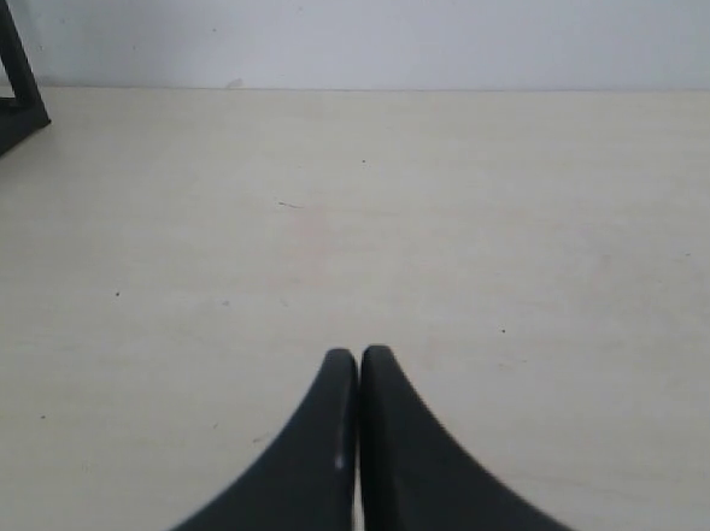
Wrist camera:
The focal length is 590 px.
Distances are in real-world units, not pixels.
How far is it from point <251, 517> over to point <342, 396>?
About 1.3 in

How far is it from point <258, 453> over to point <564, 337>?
About 7.5 in

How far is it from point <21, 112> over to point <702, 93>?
About 28.1 in

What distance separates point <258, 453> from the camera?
About 12.1 in

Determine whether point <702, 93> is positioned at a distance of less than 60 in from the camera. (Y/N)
Y

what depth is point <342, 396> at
About 3.8 in

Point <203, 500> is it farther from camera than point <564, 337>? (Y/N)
N

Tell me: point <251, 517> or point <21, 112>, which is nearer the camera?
Point <251, 517>

